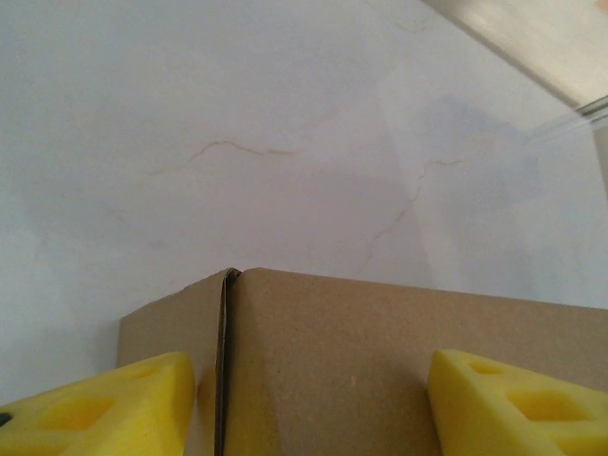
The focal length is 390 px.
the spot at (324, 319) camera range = 9.3 cm
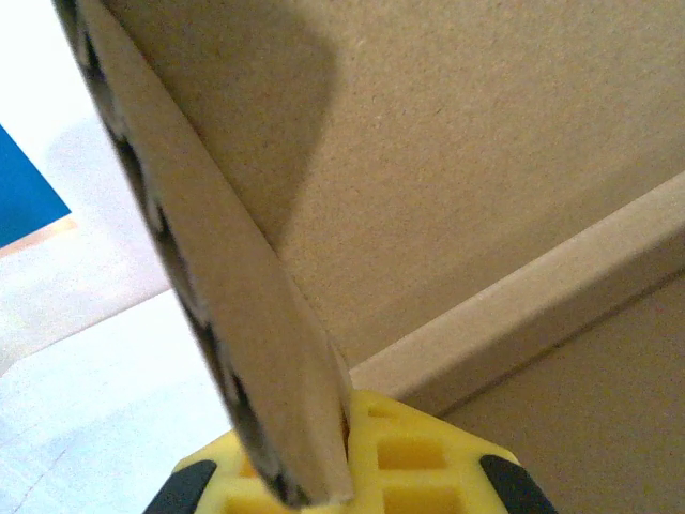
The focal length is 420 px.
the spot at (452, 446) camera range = 6.7 cm
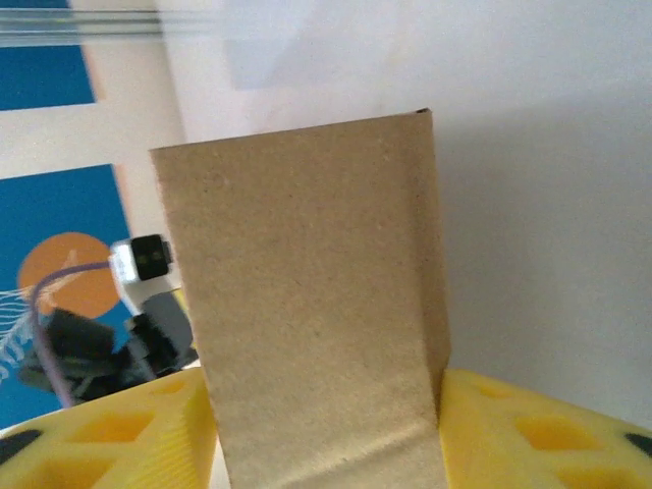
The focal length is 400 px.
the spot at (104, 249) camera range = 72.4 cm
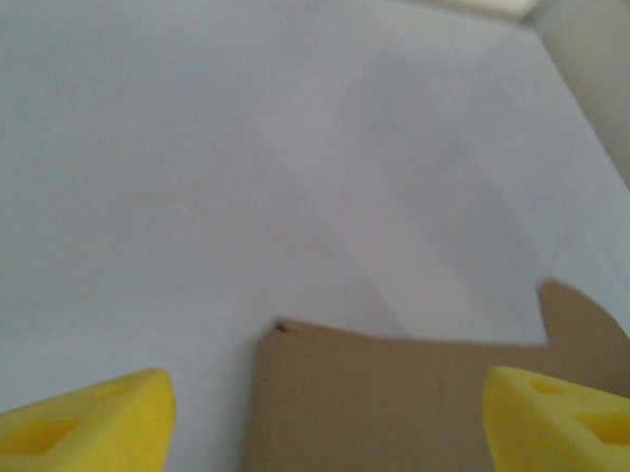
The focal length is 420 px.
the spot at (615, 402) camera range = 7.2 cm
